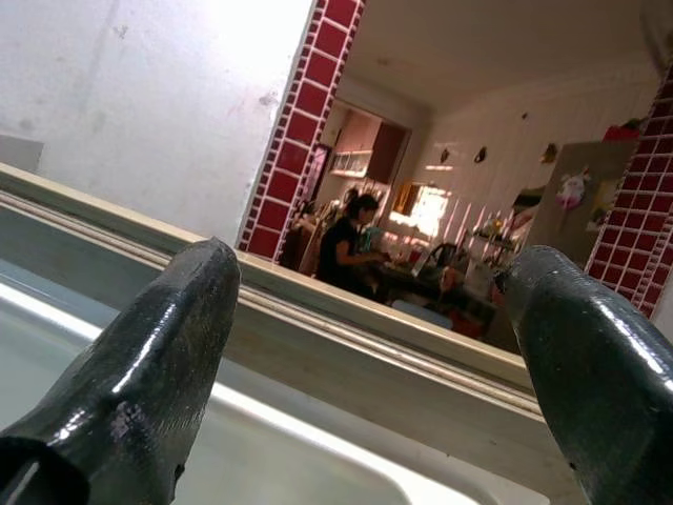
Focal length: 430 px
Input: What is the distance between the point at [226, 54] and the point at [255, 25], measured point to point, in mm? Roughly is fine.
Output: Around 64 millimetres
Input: the depth at the point at [255, 25], in mm? Roughly is fine.
Output: Around 663 millimetres
Input: How far away does the point at [196, 339] sit from the point where this was shot, in mm? Roughly is fine.
Output: Around 72 millimetres
Input: the point at [226, 54] further from lens than the point at [631, 441]
(yes/no)
Output: Yes
Input: From where this photo was taken, how far away is the point at [221, 132], in mm? Roughly is fine.
Output: Around 686 millimetres
Input: How far from the camera would you say the point at [253, 241] is, in mm? Roughly is fine.
Output: Around 725 millimetres
Input: Tell me if the point at [651, 237] is beyond 570 millimetres from the camera. (yes/no)
Output: Yes
